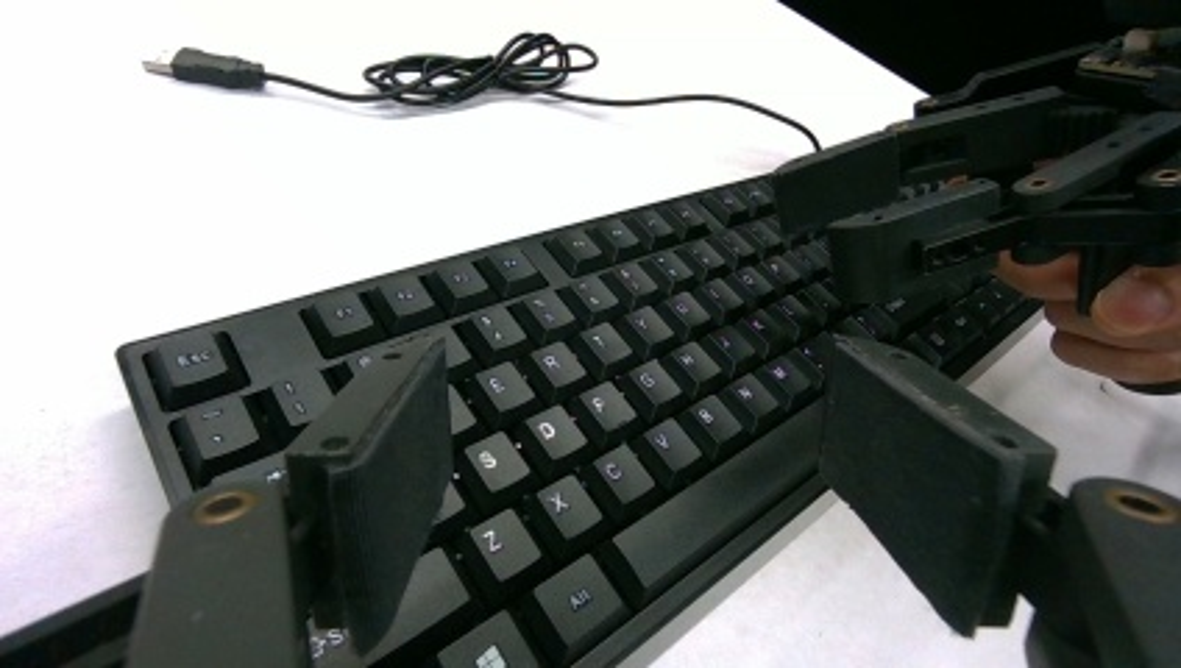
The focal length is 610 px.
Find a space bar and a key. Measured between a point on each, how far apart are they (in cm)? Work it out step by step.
Space bar: pixel (661, 546), depth ≈ 15.3 cm
Key: pixel (575, 610), depth ≈ 13.7 cm
Difference across the image ≈ 2.3 cm
Depth difference = 15.3 − 13.7 = 1.6 cm
Total distance = √(difference across the image² + depth difference²) = √(2.3² + 1.6²) = 2.8 cm
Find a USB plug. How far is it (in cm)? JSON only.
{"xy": [193, 65], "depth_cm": 25.6}
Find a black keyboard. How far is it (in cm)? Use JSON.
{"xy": [633, 324], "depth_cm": 19.9}
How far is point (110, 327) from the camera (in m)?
0.173
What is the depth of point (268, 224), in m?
0.216
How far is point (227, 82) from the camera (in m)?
0.262
